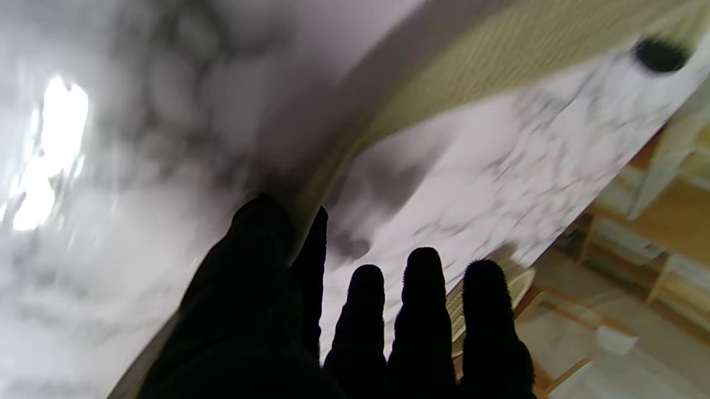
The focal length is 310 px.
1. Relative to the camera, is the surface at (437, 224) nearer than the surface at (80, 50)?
no
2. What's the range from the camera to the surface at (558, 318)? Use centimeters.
55.7
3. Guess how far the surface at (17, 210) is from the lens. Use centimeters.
8.3
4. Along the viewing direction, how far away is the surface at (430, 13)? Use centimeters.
12.2
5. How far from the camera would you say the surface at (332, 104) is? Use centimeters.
12.0
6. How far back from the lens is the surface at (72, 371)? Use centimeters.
12.0
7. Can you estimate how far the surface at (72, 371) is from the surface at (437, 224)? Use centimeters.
20.6
